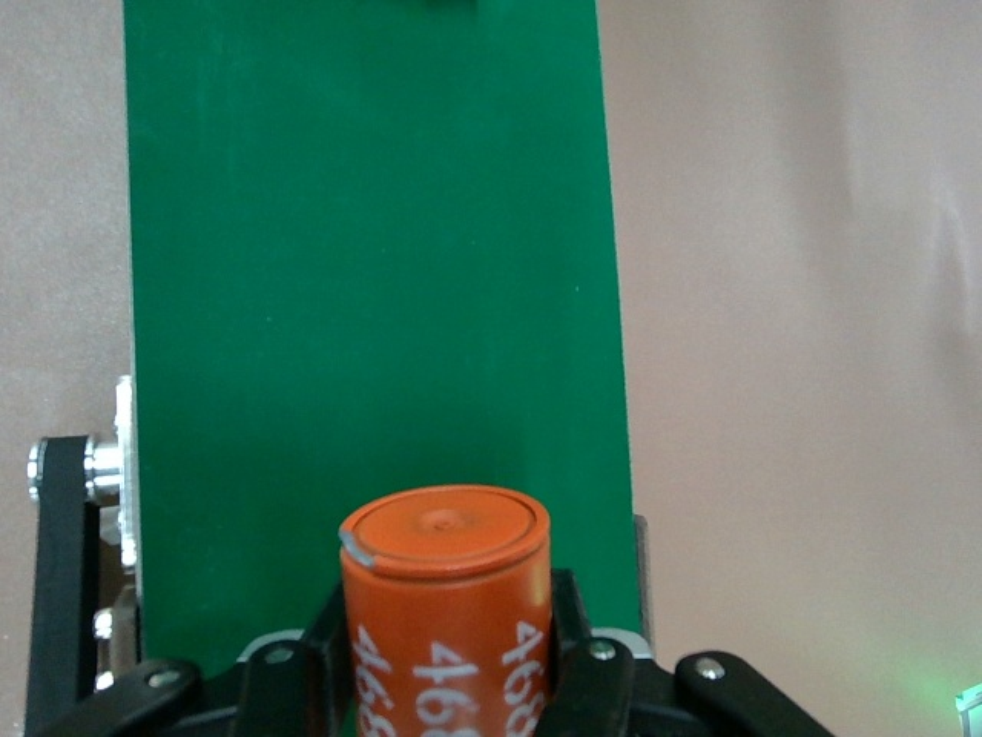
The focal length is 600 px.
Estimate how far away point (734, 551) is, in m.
0.32
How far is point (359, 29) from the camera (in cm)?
17.7
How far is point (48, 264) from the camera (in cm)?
19.9
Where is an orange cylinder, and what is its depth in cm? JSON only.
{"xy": [447, 607], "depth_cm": 10.7}
